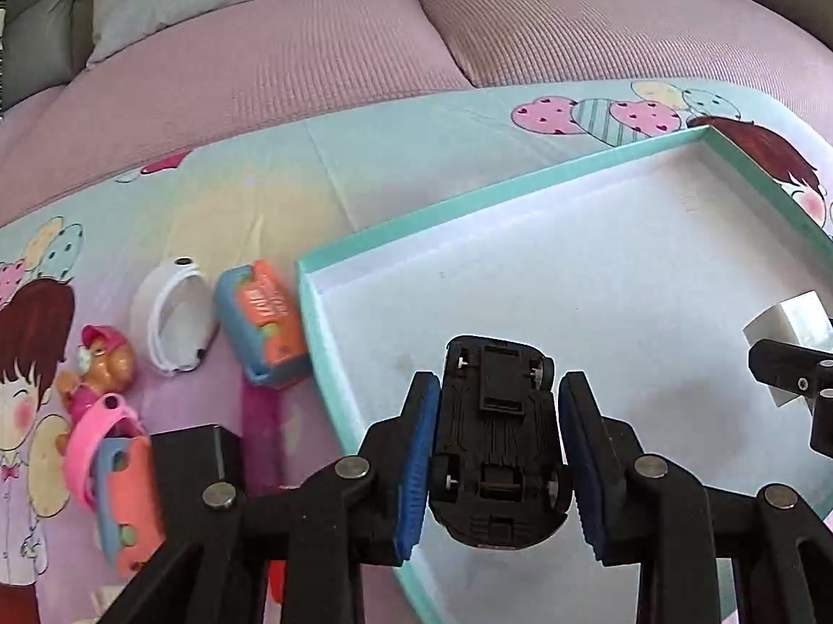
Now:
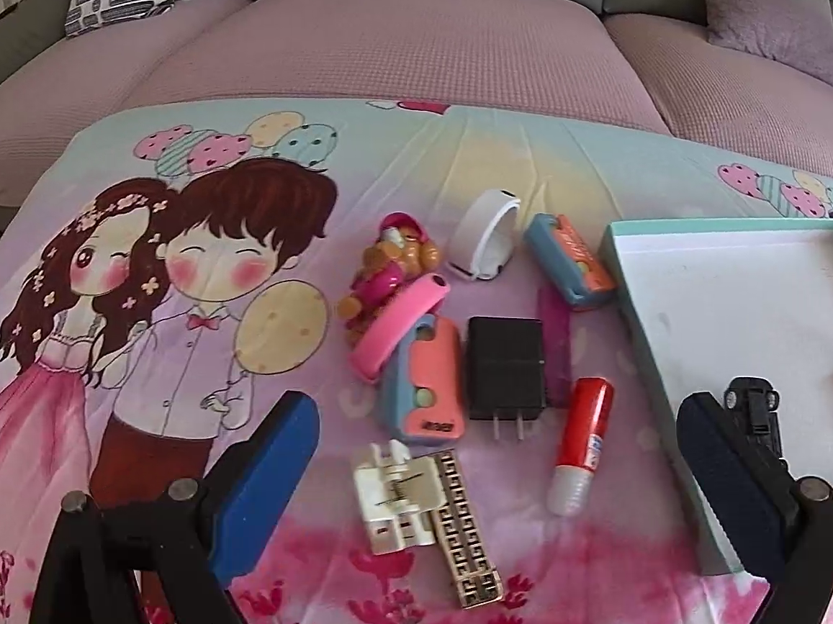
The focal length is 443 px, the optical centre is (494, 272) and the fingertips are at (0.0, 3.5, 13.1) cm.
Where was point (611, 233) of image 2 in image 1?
[301, 272]
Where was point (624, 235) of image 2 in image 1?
[330, 265]
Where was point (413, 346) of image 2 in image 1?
[111, 479]
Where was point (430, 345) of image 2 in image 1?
[125, 474]
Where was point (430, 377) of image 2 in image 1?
[130, 511]
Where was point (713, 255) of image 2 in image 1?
[488, 241]
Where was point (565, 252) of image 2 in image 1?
[246, 317]
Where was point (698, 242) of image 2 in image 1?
[466, 228]
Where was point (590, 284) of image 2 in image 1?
[271, 356]
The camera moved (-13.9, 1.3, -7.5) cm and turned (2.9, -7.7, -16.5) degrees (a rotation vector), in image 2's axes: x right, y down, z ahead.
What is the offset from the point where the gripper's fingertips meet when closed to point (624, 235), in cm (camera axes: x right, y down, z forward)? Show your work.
Match in image 1: (330, 265)
Lens distortion: small
Corrected for the turn = (330, 265) rotated by (-2.9, 7.7, 16.5) degrees = (399, 251)
Parallax in x = 399 - 624 = -225 px
Pixels from centre = 399 - 494 = -95 px
Depth = (focal length * move right - pixels from centre * move ahead) / parallax = (443 * (-13.9) - (-95) * (-7.5)) / (-225) = (-6157.7 - 712.5) / (-225) = -6870.2 / (-225) = 30.5 cm
Right of the camera: about 9.2 cm
Down from the camera: about -2.6 cm
Offset = (right, down, depth) - fingertips = (9.2, -2.6, 30.5) - (0.0, 3.5, 13.1) = (9.2, -6.1, 17.4) cm
Between the fingers? no
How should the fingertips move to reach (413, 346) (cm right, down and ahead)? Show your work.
Match in image 1: (111, 479)
Lens distortion: too large to triangulate
Depth: about 22.4 cm
Right of the camera = (x - centre x) * depth / focal length = (413 - 494) * 22.4 / 443 = -4.1 cm
Down from the camera = (y - centre y) * depth / focal length = (346 - 272) * 22.4 / 443 = 3.7 cm
Offset = (right, down, depth) - fingertips = (-4.1, 3.7, 22.4) - (0.0, 3.5, 13.1) = (-4.1, 0.2, 9.3) cm
Between the fingers? no
